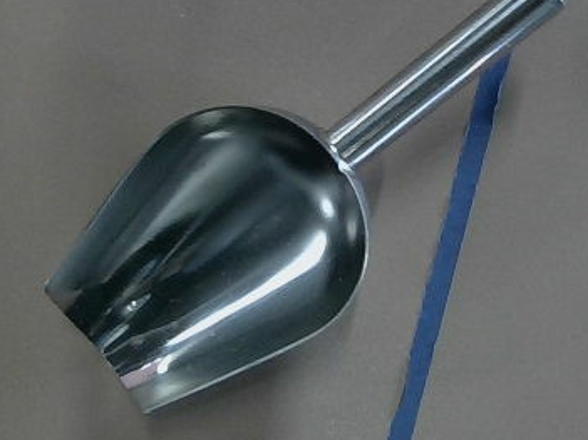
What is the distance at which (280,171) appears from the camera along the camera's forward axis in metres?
0.30

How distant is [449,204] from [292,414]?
11.5cm

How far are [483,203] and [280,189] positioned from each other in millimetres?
87

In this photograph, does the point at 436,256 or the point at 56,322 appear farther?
the point at 56,322

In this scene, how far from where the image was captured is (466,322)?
0.33m

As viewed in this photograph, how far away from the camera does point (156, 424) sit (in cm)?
35.3

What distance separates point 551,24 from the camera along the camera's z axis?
30.8cm

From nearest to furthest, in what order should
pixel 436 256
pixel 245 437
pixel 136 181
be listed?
pixel 136 181
pixel 436 256
pixel 245 437

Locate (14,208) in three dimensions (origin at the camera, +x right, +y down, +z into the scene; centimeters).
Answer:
(-12.3, -0.5, 34.8)

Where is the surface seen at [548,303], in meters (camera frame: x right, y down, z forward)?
(0.107, 0.035, 0.323)

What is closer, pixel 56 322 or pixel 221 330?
pixel 221 330

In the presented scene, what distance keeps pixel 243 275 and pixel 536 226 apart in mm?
123

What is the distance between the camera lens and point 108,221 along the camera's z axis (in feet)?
1.02

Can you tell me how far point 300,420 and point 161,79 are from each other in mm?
161

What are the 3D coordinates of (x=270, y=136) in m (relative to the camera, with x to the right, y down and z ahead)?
(-0.009, -0.032, 0.291)

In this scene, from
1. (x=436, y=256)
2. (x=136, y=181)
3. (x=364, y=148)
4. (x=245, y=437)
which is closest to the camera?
(x=364, y=148)

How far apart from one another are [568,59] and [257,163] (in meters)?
0.13

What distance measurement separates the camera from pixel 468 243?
12.75 inches

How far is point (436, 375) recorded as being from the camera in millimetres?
333

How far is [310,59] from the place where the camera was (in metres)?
0.32

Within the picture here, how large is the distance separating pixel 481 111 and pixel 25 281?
213mm

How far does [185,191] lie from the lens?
11.94 inches

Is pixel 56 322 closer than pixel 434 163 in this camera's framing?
No
